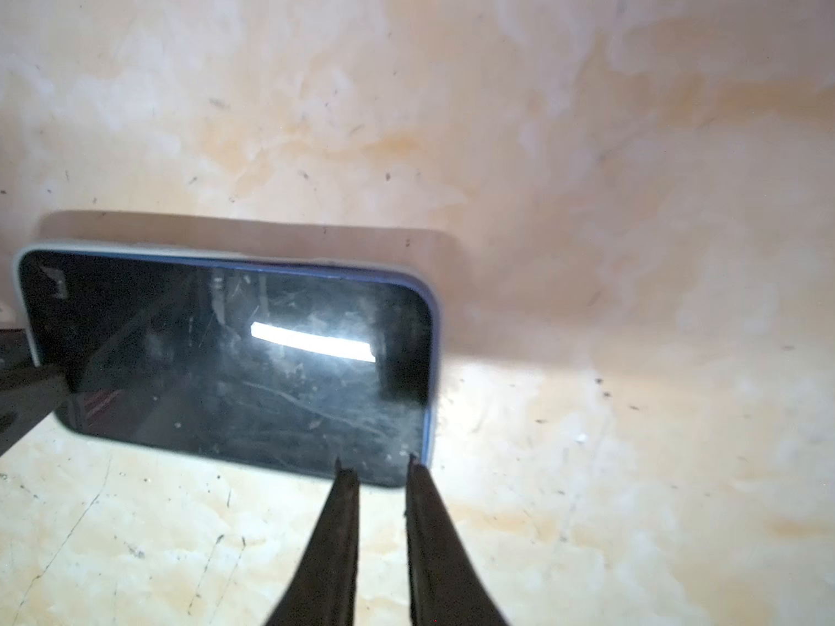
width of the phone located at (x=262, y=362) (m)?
About 0.074m.

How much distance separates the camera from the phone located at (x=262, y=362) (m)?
About 0.125m.

